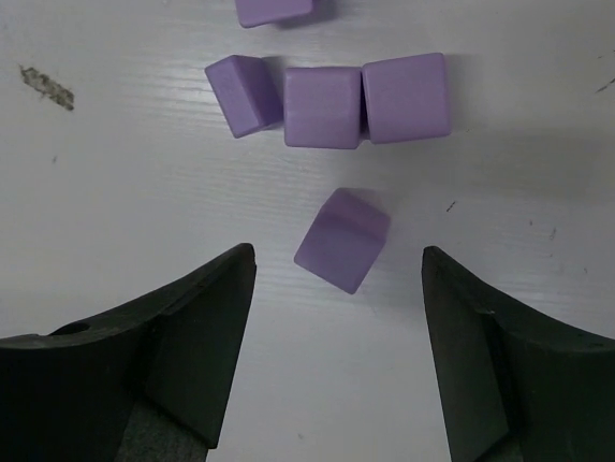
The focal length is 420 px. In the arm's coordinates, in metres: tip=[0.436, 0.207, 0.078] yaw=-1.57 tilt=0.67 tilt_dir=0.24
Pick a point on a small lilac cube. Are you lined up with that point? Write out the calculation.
Small lilac cube: pixel (341, 246)
Where the gripper would land if it went straight down: (349, 236)
Gap right in the picture ~ -0.003 m
Gap up in the picture ~ -0.005 m
Picture right, in the arm's axes = (cos(yaw), sin(yaw)) = (cos(-1.57), sin(-1.57)) = (0.001, -1.000)
Picture up, in the arm's axes = (-sin(yaw), cos(yaw)) = (1.000, 0.001)
Move = gap right * picture right + gap up * picture up = -0.003 * (0.001, -1.000) + (-0.005) * (1.000, 0.001) = (-0.005, 0.003) m
Target = tip + move = (0.436, 0.207) + (-0.005, 0.003) = (0.431, 0.210) m
Length of the move = sqrt((-0.005)**2 + 0.003**2) = 0.006 m
Lined up (within 0.02 m)? 0.006 < 0.02, so yes
